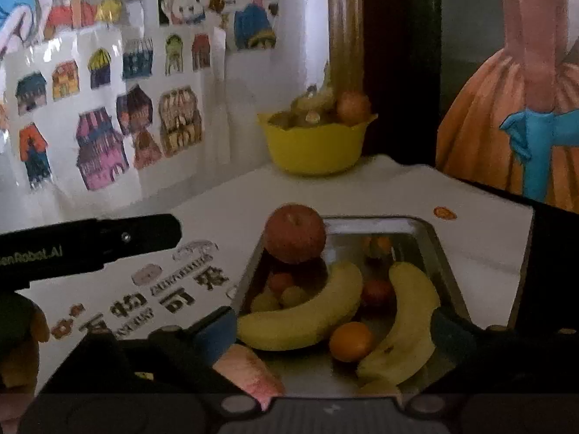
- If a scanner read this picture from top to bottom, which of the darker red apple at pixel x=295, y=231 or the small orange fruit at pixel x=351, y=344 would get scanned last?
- the small orange fruit
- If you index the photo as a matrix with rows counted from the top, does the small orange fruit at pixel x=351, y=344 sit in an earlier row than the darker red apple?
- no
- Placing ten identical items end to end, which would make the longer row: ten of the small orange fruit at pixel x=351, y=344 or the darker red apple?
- the darker red apple
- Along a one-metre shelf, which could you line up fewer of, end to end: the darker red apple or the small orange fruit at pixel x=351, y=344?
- the darker red apple
